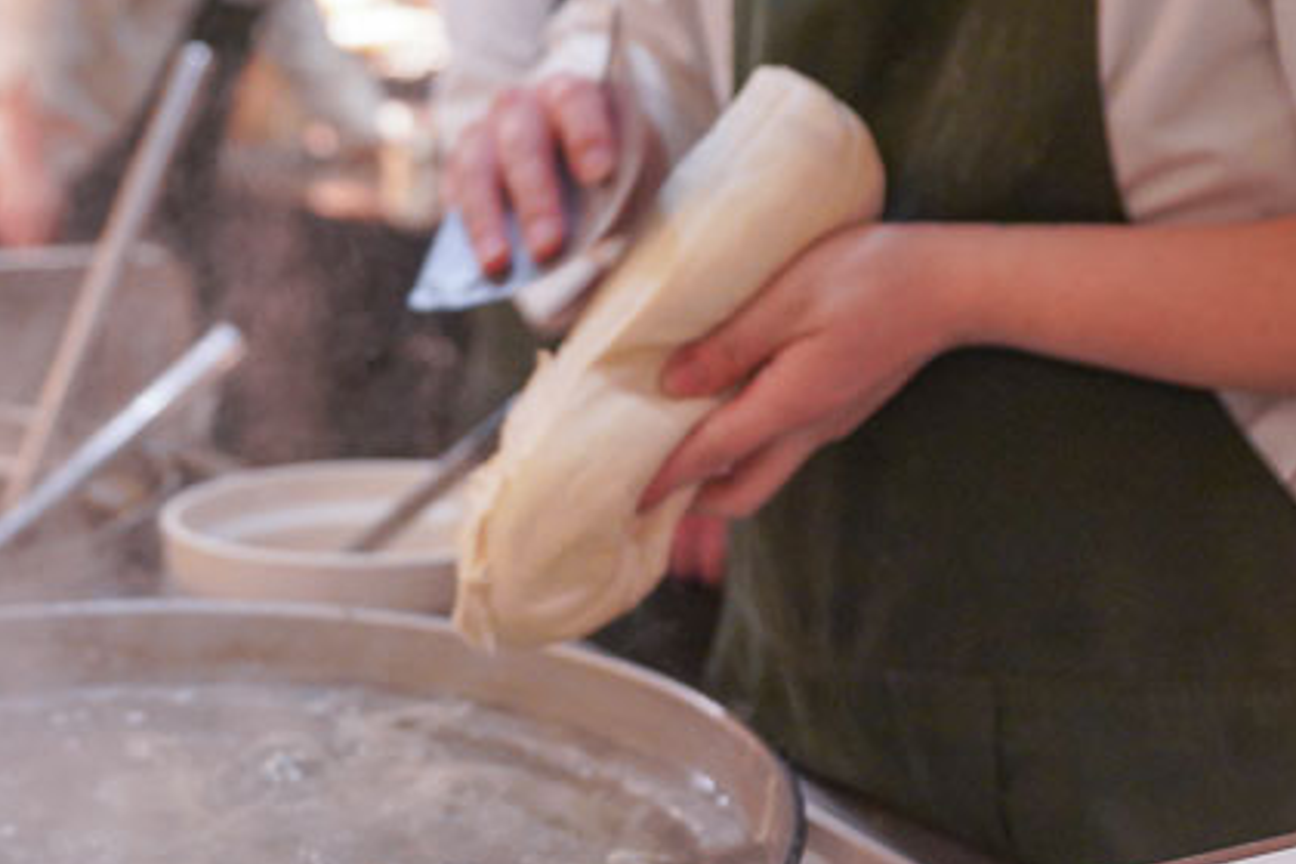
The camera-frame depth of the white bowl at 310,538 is 1.232m.
